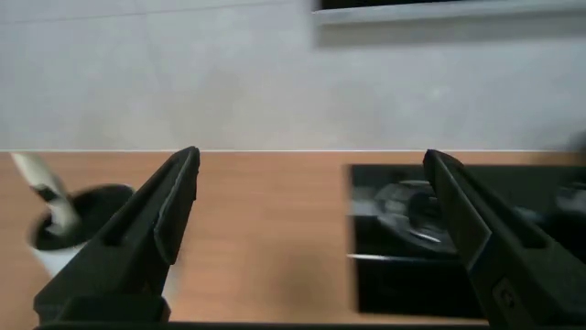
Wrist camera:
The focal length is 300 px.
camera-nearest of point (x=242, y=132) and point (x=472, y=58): point (x=472, y=58)
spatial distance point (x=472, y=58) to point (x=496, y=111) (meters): 0.163
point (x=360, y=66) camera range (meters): 0.720
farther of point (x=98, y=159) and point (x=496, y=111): point (x=98, y=159)
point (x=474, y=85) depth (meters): 0.715
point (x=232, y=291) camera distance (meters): 0.519
